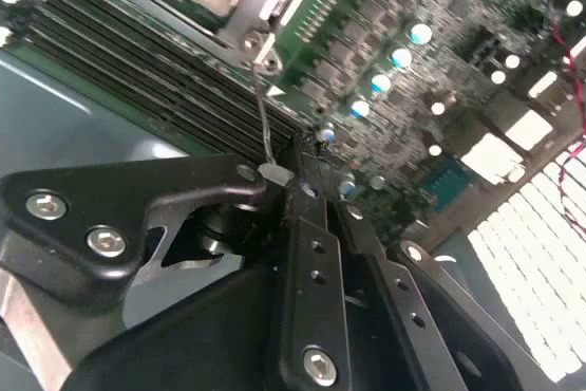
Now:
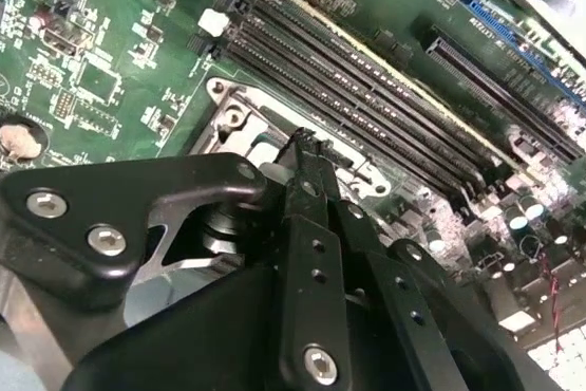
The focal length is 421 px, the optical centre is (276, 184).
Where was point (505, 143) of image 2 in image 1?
out of view
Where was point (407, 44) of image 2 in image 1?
out of view
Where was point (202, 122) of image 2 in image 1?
out of view
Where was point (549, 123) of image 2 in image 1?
out of view
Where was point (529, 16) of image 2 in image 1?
out of view
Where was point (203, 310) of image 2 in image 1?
on the gripper
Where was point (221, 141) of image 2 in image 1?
out of view
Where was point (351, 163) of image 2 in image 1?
out of view
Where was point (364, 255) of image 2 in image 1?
on the gripper
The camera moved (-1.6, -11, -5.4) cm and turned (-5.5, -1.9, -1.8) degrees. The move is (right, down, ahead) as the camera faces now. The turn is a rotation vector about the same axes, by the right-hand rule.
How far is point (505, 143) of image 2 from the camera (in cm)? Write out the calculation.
Match in image 1: out of view, so can't triangulate
Estimated depth ≈ 19.1 cm
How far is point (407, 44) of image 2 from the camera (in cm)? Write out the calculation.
Match in image 1: out of view, so can't triangulate
Estimated depth ≈ 16.7 cm
